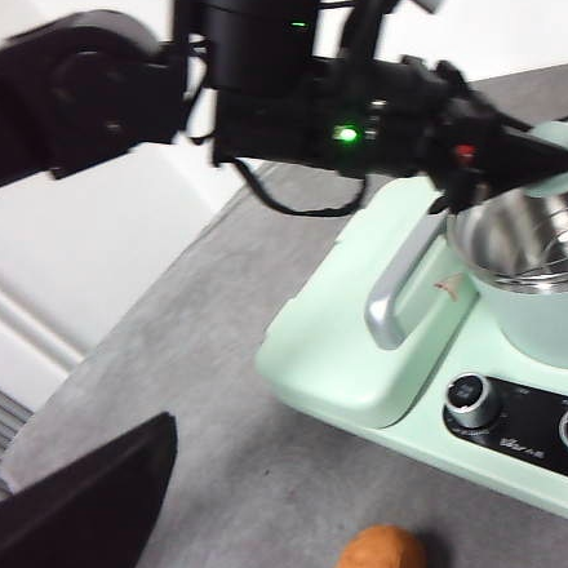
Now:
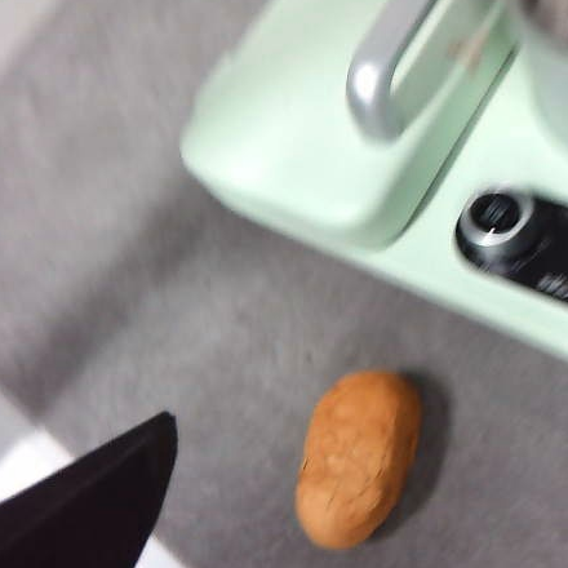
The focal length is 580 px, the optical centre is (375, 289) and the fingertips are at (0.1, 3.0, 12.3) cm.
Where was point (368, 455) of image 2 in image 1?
out of view
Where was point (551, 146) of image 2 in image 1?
[508, 345]
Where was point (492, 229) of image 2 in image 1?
[465, 403]
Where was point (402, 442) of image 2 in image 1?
out of view
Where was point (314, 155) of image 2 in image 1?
[345, 358]
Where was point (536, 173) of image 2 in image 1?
[496, 363]
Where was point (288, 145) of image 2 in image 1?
[328, 353]
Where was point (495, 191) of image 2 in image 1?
[467, 374]
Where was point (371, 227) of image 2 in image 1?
[382, 407]
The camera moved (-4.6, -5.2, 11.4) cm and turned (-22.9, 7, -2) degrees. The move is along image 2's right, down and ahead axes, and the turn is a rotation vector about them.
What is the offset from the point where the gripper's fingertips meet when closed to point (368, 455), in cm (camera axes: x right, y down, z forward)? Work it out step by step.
In image 1: out of view, so can't triangulate
Depth: about 28.4 cm
Right of the camera = (x - centre x) * depth / focal length = (368 - 375) * 28.4 / 580 = -0.3 cm
Down from the camera = (y - centre y) * depth / focal length = (455 - 289) * 28.4 / 580 = 8.1 cm
Offset = (right, down, depth) - fingertips = (-0.3, 8.1, 28.4) - (0.1, 3.0, 12.3) = (-0.4, 5.1, 16.1) cm
Between the fingers? no
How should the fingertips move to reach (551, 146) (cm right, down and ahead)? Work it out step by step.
In image 1: (508, 345)
Lens distortion: small
Without the rotation = (508, 345) rotated by (22.9, -7, 2) degrees = (440, 112)
Shift in x = 440 - 551 = -111 px
Pixels from centre = 440 - 375 = 65 px
Depth = (focal length * move right - pixels from centre * move ahead) / shift = (580 * (-4.6) - 65 * 11.4) / (-111) = (-2668 - 741) / (-111) = -3409 / (-111) = 30.7 cm
Right of the camera = (x - centre x) * depth / focal length = (551 - 375) * 30.7 / 580 = 9.3 cm
Down from the camera = (y - centre y) * depth / focal length = (146 - 289) * 30.7 / 580 = -7.6 cm
Offset = (right, down, depth) - fingertips = (9.3, -7.6, 30.7) - (0.1, 3.0, 12.3) = (9.2, -10.6, 18.4) cm
Between the fingers? no
